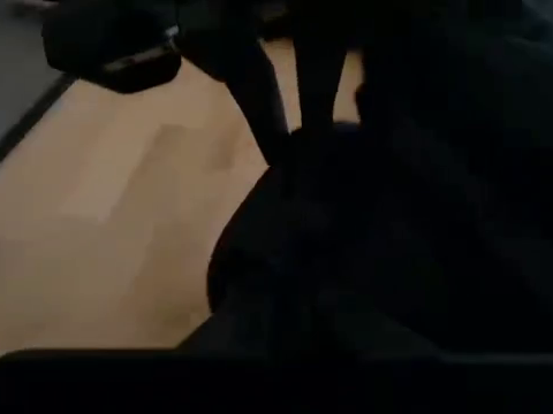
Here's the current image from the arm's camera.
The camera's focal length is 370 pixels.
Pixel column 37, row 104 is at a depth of 15 inches.
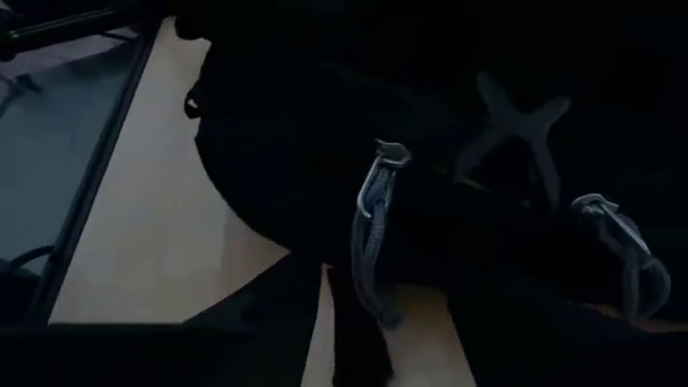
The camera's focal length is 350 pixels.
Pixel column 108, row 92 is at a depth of 14 inches.
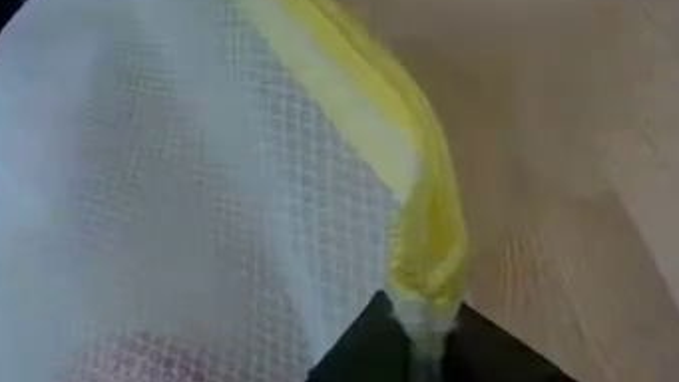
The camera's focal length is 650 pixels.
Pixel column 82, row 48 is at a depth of 10 inches.
